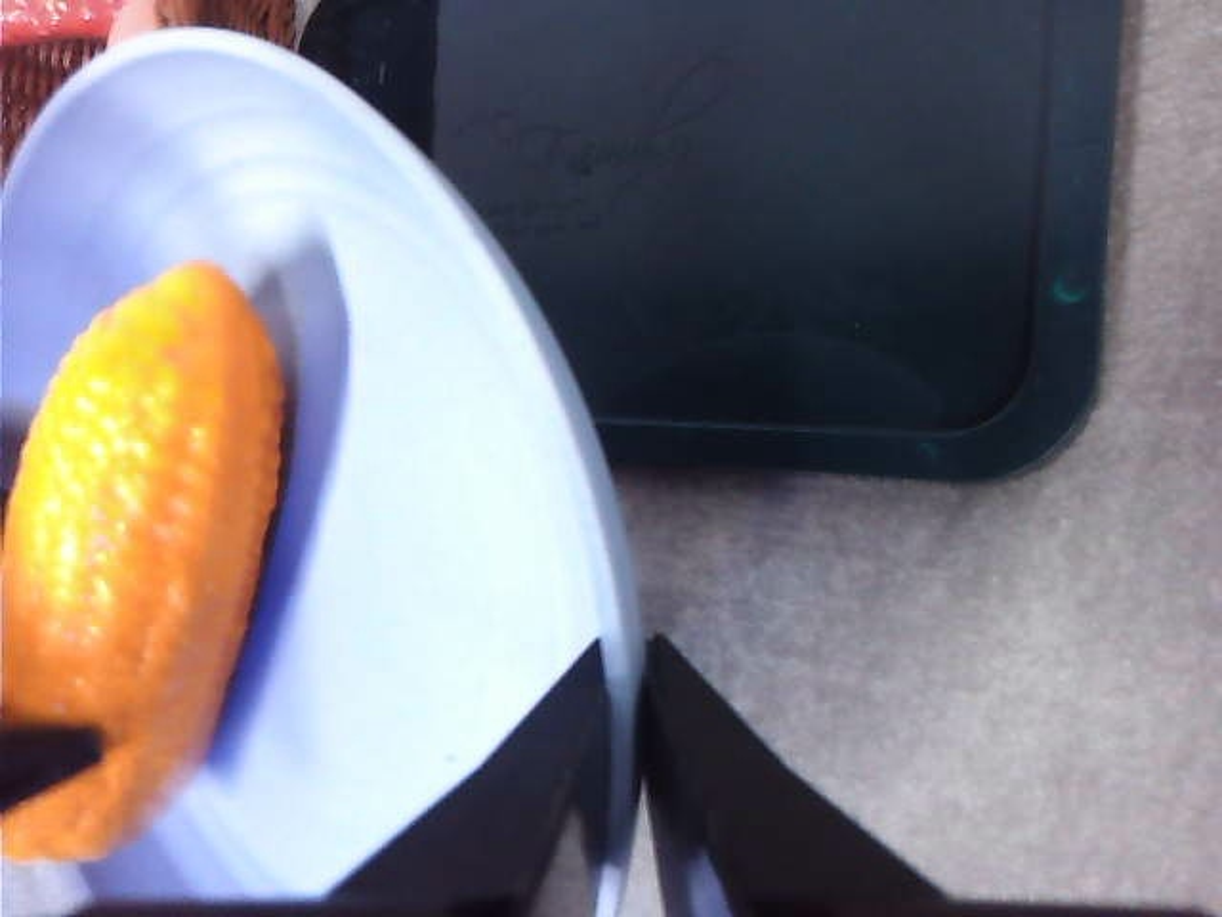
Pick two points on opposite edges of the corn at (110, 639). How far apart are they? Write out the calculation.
True size ~ 11.2 cm
Edges: (62, 858), (195, 265)
Size in pixels = sqrt((195 - 62)**2 + (858 - 265)**2) = 608 px
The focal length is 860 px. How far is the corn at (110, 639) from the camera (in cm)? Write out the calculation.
Depth = focal length * true size / size in pixels = 860 * 11.2 / 608 = 15.8 cm
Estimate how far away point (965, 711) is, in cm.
18.1
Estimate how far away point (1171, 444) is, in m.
0.165
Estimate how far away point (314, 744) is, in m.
0.168
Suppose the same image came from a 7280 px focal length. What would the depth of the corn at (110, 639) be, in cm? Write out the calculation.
Depth = focal length * true size / size in pixels = 7280 * 11.2 / 608 = 134.1 cm
